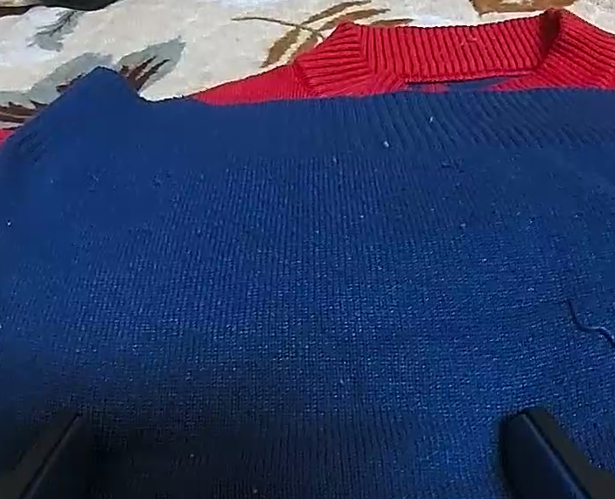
Can you see whether the spot at x=504, y=130 or the spot at x=611, y=296 is farther from the camera?
The spot at x=504, y=130.
Depth of the spot at x=13, y=315 from the viewer? [metres]
Approximately 0.119 meters.
Work out how far the spot at x=128, y=265 is from the camera's viewpoint. [metres]
Approximately 0.129 meters.
how far away is the spot at x=214, y=412 from the camera in this shot
[metres]
Approximately 0.106 meters.
Tell me which of the spot at x=220, y=126 and the spot at x=274, y=186 sits nearer to the lens.
The spot at x=274, y=186.
Tell me the distance between the spot at x=220, y=126 and the spot at x=504, y=130. [metres]
Approximately 0.093 meters.
